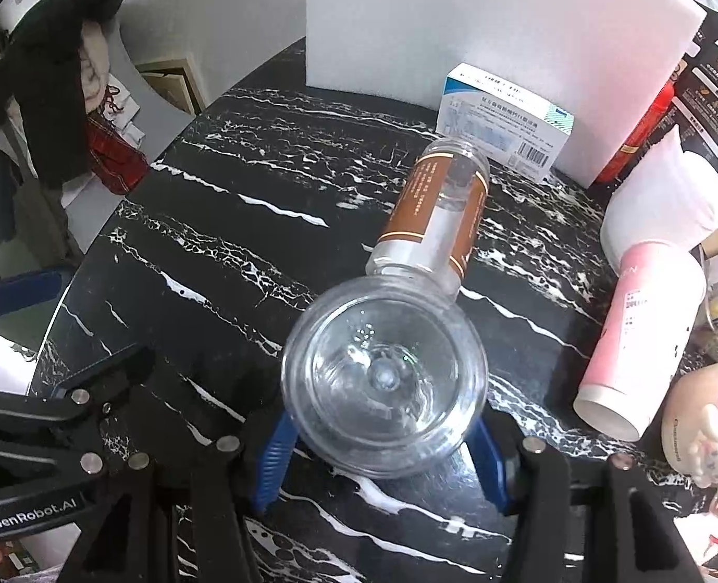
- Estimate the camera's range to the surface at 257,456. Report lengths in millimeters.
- Estimated at 74 mm.
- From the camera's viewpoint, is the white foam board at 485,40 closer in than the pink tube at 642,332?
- no
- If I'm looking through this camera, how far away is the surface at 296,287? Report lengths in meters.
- Depth: 0.237 m.
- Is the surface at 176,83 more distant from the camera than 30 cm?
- yes
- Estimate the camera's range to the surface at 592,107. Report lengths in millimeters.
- Somewhere near 195 mm.
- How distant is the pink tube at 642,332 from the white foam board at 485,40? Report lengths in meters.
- Roughly 0.273 m in a straight line.
